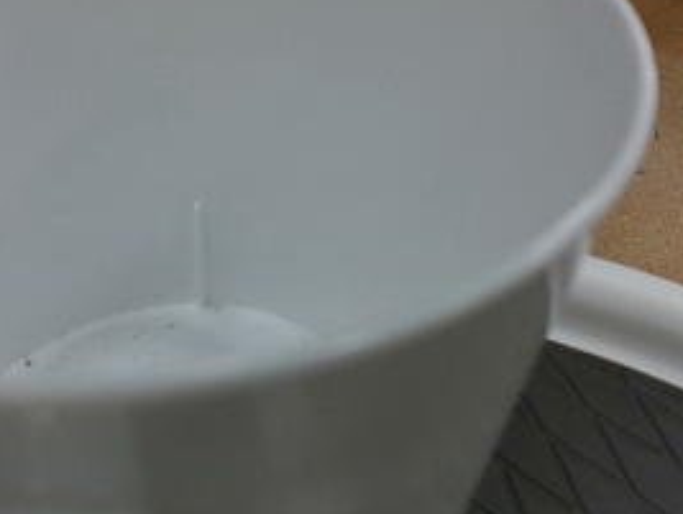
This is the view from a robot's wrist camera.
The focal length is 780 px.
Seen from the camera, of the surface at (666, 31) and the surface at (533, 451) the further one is the surface at (666, 31).
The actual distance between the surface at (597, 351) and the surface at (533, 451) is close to 26 mm.
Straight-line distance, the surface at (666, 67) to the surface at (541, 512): 599 mm.
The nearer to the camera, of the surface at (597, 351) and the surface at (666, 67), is the surface at (597, 351).
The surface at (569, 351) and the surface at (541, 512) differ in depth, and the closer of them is the surface at (541, 512).
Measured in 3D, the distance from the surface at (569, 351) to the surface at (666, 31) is 635 mm.
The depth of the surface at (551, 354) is 143 mm.
